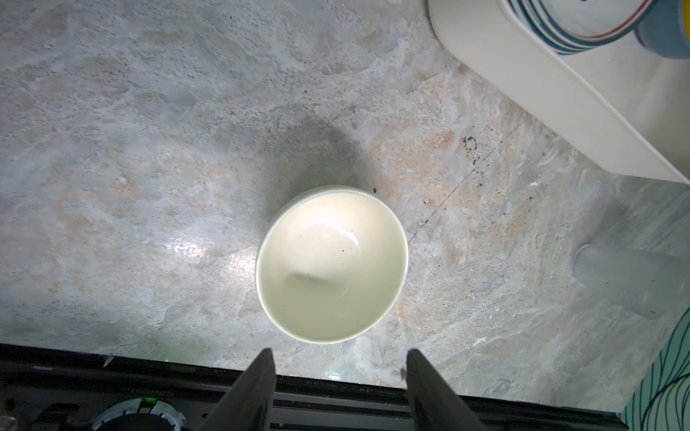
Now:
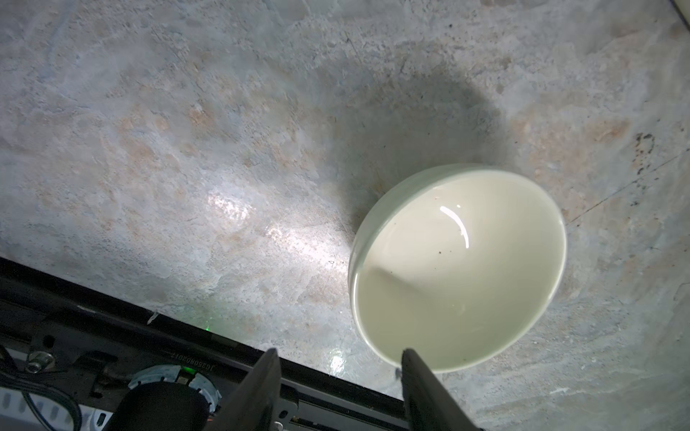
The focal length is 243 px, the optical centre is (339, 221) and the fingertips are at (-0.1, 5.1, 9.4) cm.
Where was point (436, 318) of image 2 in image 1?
[345, 302]
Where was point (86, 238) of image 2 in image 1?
[35, 304]
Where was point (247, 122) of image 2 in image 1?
[165, 183]
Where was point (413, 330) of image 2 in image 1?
[332, 316]
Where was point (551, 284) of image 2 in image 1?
[405, 259]
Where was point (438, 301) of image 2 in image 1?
[346, 289]
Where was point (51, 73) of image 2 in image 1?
out of view
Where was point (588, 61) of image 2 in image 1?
[410, 98]
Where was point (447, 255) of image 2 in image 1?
[348, 251]
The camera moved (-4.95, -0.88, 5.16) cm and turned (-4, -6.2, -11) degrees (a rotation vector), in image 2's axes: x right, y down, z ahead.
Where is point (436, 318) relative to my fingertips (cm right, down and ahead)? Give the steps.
Same point in image 1: (345, 302)
Lens distortion: small
With the camera's turn undone = (345, 302) rotated by (4, 6.2, 11) degrees = (357, 286)
Shift in x = 357 - 436 = -79 px
Pixels from centre = 357 - 339 = 18 px
Depth = (focal length × move right - pixels from centre × move ahead) / shift = (243 × (-4.95) - 18 × 5.16) / (-79) = (-1202.85 - 92.88) / (-79) = -1295.73 / (-79) = 16.4 cm
Right of the camera ≈ 6.6 cm
Down from the camera ≈ 6.1 cm
Offset = (right, down, depth) - fingertips = (6.6, 6.1, 16.4) - (-0.1, 5.1, 9.4) = (6.7, 1.0, 7.0) cm
If I closed now, would that point be between the fingertips? no
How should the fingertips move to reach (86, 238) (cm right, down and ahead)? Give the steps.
Same point in image 1: (35, 304)
Lens distortion: small, but non-square pixels can throw off triangulation
Depth ≈ 15.7 cm
Right of the camera ≈ -16.5 cm
Down from the camera ≈ 1.0 cm
Offset = (right, down, depth) - fingertips = (-16.5, 1.0, 15.7) - (-0.1, 5.1, 9.4) = (-16.4, -4.1, 6.3) cm
If I closed now, would that point be between the fingertips? no
